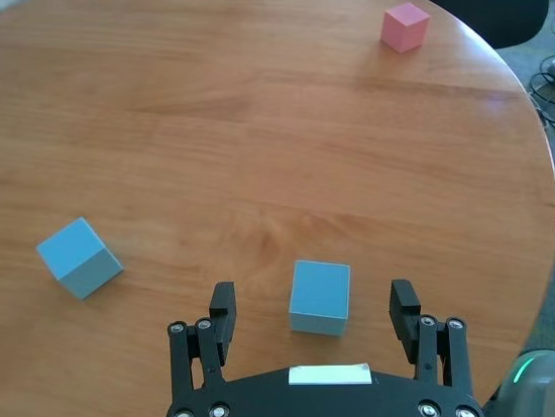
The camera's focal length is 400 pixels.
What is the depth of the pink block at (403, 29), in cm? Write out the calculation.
True size ≈ 4.8 cm
Edge pixels: (398, 52), (410, 3)
Apparent size = √((410 − 398)² + (52 − 3)²) = 50 px
Depth = focal length × true size ÷ apparent size = 400 × 4.8 ÷ 50 = 38.4 cm
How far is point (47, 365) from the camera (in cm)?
22.0
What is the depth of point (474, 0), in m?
1.06
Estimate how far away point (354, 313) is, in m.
0.23
